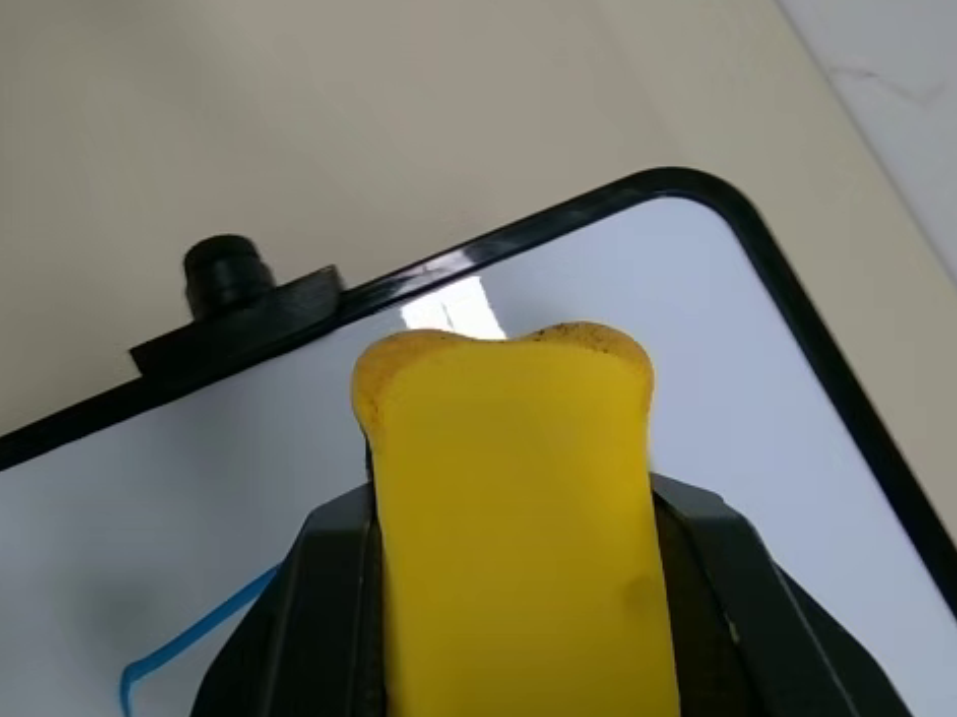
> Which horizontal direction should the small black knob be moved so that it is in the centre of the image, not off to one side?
right
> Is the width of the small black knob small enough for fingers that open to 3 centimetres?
yes
